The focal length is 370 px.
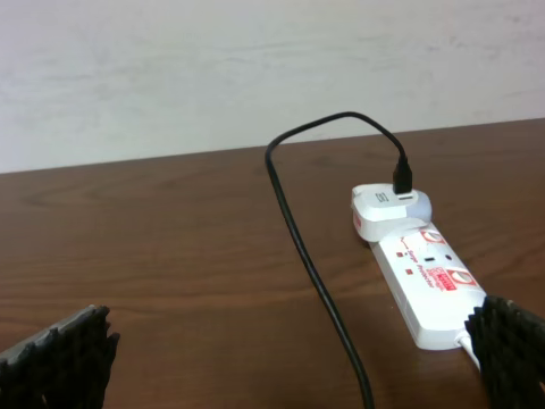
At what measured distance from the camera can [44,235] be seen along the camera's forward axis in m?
0.452

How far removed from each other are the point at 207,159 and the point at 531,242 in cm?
44.8

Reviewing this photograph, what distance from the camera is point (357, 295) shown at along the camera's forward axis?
0.322 meters

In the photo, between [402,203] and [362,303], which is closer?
[362,303]

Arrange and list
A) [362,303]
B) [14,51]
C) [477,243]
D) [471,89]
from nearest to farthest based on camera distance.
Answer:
[362,303] < [477,243] < [14,51] < [471,89]

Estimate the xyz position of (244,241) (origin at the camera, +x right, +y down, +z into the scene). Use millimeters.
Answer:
(-30, 40, 404)

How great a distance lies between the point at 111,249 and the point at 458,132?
548 millimetres

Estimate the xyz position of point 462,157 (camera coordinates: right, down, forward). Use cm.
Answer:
(27.6, -6.8, 52.5)

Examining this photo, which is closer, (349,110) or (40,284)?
(40,284)

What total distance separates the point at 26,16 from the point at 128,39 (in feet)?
0.441

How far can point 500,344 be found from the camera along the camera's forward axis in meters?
0.077

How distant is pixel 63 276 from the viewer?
38.4cm

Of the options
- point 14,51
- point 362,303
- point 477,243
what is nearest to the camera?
point 362,303

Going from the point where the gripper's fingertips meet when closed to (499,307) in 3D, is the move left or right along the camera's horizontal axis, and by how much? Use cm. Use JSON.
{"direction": "right", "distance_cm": 4.8}

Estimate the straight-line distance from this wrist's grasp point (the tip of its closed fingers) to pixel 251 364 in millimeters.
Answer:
200

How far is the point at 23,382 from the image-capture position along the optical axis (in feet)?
0.229

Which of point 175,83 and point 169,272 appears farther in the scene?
point 175,83

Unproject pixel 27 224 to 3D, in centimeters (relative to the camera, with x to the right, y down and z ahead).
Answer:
(-31.5, 2.6, 48.0)

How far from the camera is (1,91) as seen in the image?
55.5 centimetres

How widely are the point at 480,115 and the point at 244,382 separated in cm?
58.2

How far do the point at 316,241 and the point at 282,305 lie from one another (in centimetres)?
9.3

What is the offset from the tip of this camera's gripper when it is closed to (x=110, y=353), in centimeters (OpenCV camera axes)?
(-4.5, 0.5, 0.4)

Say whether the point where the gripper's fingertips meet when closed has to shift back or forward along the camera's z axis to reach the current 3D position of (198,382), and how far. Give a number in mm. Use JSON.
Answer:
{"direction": "forward", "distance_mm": 173}

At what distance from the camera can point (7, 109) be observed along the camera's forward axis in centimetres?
56.9

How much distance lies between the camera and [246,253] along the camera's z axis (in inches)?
15.20

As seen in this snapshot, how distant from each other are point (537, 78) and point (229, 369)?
0.646 metres

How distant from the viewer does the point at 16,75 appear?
1.787 ft
